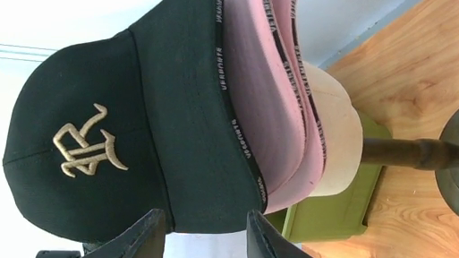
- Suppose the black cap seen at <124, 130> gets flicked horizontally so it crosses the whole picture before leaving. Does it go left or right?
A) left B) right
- B
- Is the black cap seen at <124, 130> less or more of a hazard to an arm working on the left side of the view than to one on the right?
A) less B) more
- B
